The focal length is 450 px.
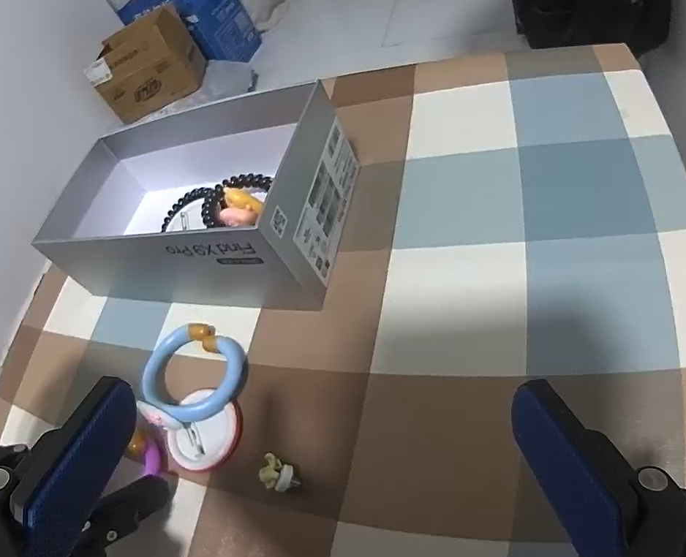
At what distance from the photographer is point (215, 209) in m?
0.25

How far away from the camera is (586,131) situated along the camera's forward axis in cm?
20.6

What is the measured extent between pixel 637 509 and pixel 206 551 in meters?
0.17

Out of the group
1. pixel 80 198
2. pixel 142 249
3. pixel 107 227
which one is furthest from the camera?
pixel 107 227

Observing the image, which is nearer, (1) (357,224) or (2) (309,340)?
(2) (309,340)

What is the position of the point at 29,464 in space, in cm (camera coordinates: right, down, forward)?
(-6.0, 3.8, 6.7)

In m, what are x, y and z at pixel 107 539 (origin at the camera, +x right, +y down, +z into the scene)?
(-0.090, 0.105, 0.138)

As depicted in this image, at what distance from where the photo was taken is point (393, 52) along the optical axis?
42.26 inches

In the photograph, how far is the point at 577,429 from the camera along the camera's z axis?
82 mm

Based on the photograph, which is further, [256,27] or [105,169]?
[256,27]

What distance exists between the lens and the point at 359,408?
0.578 ft

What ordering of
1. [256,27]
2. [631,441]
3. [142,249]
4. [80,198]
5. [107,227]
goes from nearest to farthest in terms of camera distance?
[631,441]
[142,249]
[80,198]
[107,227]
[256,27]

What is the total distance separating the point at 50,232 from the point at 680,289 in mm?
341

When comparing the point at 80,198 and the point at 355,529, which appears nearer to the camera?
the point at 355,529

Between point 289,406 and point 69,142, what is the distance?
3.808 feet

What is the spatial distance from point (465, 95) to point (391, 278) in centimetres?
13.4

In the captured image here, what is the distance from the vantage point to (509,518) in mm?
132

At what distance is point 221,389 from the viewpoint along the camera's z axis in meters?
0.19

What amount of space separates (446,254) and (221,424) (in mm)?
127

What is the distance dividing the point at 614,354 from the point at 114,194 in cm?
31.8

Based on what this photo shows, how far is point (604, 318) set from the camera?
0.511 feet

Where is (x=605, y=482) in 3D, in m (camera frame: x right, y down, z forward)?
(0.047, 0.037, 0.065)

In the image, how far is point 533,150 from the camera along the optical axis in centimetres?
21.3
